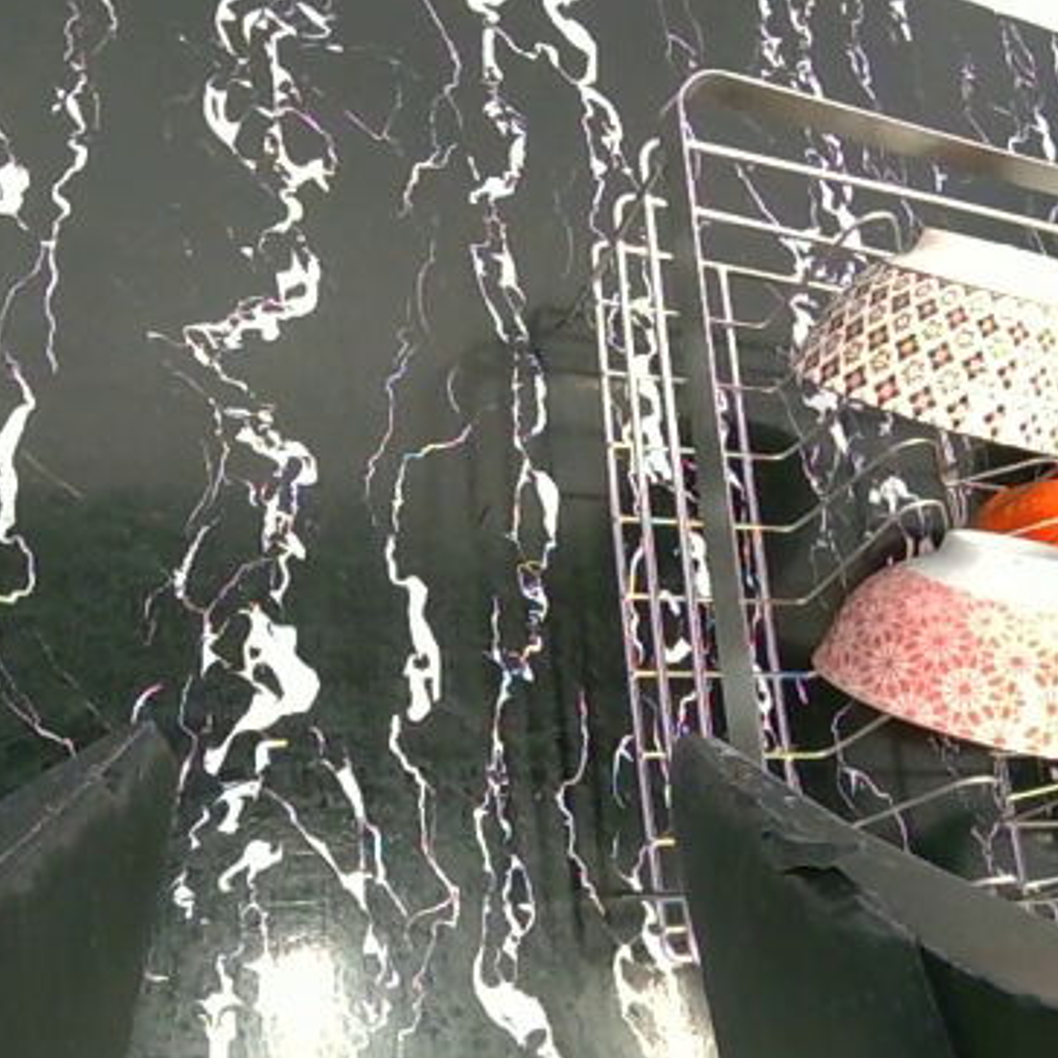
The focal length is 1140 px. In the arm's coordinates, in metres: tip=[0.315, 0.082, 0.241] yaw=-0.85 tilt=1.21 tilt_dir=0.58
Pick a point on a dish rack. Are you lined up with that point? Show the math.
Dish rack: at (710, 457)
Spot straight below the gripper: (162, 886)
Offset right in the picture ≈ 0.132 m
Offset up in the picture ≈ 0.121 m
Picture right, in the arm's axes = (cos(yaw), sin(yaw)) = (cos(-0.85), sin(-0.85)) = (0.660, -0.751)
Picture up, in the arm's axes = (-sin(yaw), cos(yaw)) = (0.751, 0.660)
Move = offset right × picture right + offset up × picture up = 0.132 × (0.660, -0.751) + 0.121 × (0.751, 0.660) = (0.178, -0.019) m
New position = tip + move = (0.315, 0.082) + (0.178, -0.019) = (0.493, 0.063) m
Length of the move = √(0.178² + (-0.019)²) = 0.179 m
Lined up (within 0.02 m)? 0.179 ≥ 0.02, so no
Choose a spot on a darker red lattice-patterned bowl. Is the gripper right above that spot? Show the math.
Darker red lattice-patterned bowl: at (951, 338)
Spot straight below the gripper: (162, 886)
Offset right in the picture ≈ 0.230 m
Offset up in the picture ≈ 0.183 m
Picture right, in the arm's axes = (cos(yaw), sin(yaw)) = (cos(-0.85), sin(-0.85)) = (0.660, -0.751)
Picture up, in the arm's axes = (-sin(yaw), cos(yaw)) = (0.751, 0.660)
Move = offset right × picture right + offset up × picture up = 0.230 × (0.660, -0.751) + 0.183 × (0.751, 0.660) = (0.289, -0.052) m
New position = tip + move = (0.315, 0.082) + (0.289, -0.052) = (0.604, 0.030) m
Length of the move = √(0.289² + (-0.052)²) = 0.294 m
Lined up (within 0.02 m)? 0.294 ≥ 0.02, so no
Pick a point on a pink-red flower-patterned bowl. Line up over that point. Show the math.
Pink-red flower-patterned bowl: at (989, 643)
Spot straight below the gripper: (162, 886)
Offset right in the picture ≈ 0.239 m
Offset up in the picture ≈ 0.079 m
Picture right, in the arm's axes = (cos(yaw), sin(yaw)) = (cos(-0.85), sin(-0.85)) = (0.660, -0.751)
Picture up, in the arm's axes = (-sin(yaw), cos(yaw)) = (0.751, 0.660)
Move = offset right × picture right + offset up × picture up = 0.239 × (0.660, -0.751) + 0.079 × (0.751, 0.660) = (0.217, -0.127) m
New position = tip + move = (0.315, 0.082) + (0.217, -0.127) = (0.532, -0.045) m
Length of the move = √(0.217² + (-0.127)²) = 0.251 m
Lined up before the move (within 0.02 m)? 0.251 ≥ 0.02, so no
